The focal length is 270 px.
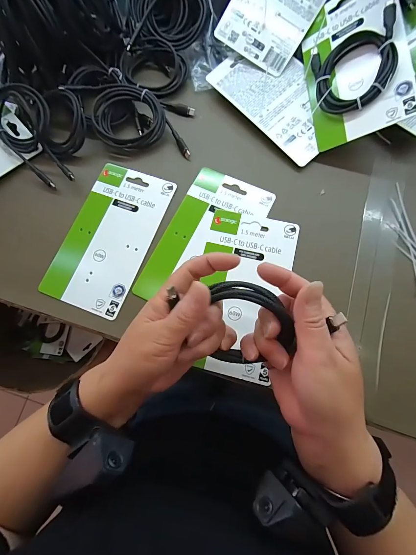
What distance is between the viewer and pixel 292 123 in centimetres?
33.9

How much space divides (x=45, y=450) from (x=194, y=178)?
0.313 m

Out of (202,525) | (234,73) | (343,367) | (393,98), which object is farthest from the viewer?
(234,73)

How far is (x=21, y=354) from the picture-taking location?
0.841 meters

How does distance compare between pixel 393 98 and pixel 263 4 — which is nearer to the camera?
pixel 393 98

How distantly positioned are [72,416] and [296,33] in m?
0.482

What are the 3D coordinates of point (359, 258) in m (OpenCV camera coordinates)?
(0.168, -0.021, 0.304)

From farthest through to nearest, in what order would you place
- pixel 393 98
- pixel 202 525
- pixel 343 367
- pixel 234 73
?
1. pixel 234 73
2. pixel 202 525
3. pixel 393 98
4. pixel 343 367

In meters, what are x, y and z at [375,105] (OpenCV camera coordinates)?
(0.181, -0.186, 0.297)

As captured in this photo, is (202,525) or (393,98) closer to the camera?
(393,98)

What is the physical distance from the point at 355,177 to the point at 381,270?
11.8cm

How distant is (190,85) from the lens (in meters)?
0.376

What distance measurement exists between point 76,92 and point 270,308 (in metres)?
0.373

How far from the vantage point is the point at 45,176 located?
1.115 feet

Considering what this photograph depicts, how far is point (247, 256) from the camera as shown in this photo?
1.018 feet

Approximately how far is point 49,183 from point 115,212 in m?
0.092

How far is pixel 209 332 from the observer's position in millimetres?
216

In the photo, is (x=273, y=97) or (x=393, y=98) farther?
(x=273, y=97)

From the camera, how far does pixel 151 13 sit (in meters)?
0.365

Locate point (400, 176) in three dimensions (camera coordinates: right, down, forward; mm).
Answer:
(230, -120, 328)

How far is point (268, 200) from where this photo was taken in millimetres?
328

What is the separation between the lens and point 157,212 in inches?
13.02

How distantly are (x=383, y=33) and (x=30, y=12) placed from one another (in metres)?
0.391
